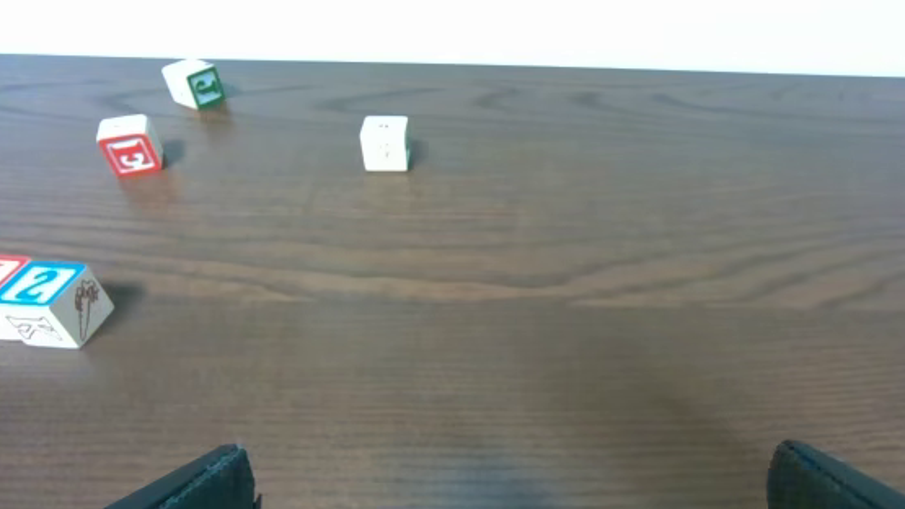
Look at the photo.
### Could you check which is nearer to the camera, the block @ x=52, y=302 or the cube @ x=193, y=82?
the block

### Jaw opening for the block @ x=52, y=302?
4.3 cm

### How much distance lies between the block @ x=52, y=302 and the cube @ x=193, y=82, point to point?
27.6 cm

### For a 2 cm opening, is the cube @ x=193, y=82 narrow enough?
no

